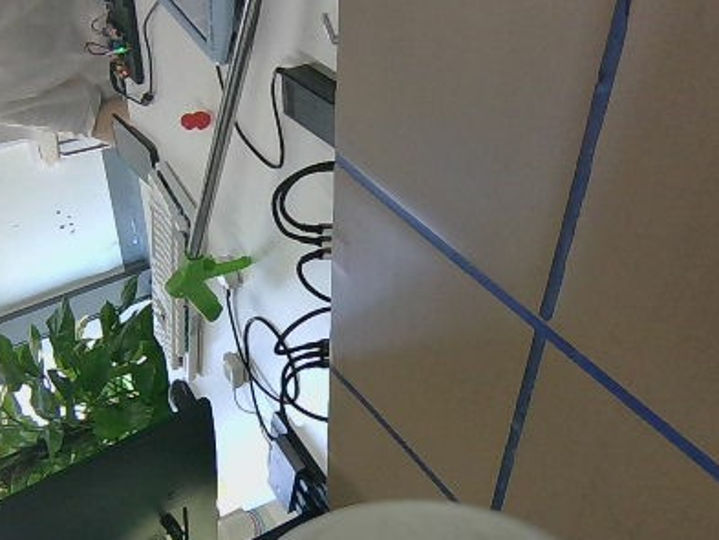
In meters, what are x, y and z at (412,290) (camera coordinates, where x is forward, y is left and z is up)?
(0.667, -0.042, -0.016)

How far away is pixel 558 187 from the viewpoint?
49.6 centimetres

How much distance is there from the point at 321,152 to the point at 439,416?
0.997 feet

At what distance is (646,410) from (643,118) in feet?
0.566

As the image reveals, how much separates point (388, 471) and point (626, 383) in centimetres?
36.7

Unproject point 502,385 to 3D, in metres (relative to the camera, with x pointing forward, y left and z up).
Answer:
(0.608, -0.102, -0.083)

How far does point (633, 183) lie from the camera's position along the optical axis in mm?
448

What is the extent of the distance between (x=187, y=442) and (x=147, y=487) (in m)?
0.077

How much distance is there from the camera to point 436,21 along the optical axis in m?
0.536

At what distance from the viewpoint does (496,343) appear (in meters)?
0.597

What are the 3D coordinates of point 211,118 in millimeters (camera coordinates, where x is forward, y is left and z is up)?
(1067, 184, 188)

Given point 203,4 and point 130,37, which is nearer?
point 203,4

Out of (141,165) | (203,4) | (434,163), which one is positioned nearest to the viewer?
(434,163)

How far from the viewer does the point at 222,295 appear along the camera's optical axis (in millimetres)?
1253

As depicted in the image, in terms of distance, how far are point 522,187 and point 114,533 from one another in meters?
0.763

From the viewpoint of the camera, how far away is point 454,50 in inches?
20.89

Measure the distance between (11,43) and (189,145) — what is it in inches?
20.71

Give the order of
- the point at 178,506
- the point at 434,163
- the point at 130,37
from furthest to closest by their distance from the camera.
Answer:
the point at 130,37 > the point at 178,506 > the point at 434,163

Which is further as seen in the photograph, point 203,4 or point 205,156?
point 205,156

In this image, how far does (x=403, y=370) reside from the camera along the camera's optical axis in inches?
28.50

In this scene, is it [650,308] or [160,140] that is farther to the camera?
[160,140]

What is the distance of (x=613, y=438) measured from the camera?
0.528m

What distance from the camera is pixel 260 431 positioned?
51.62 inches
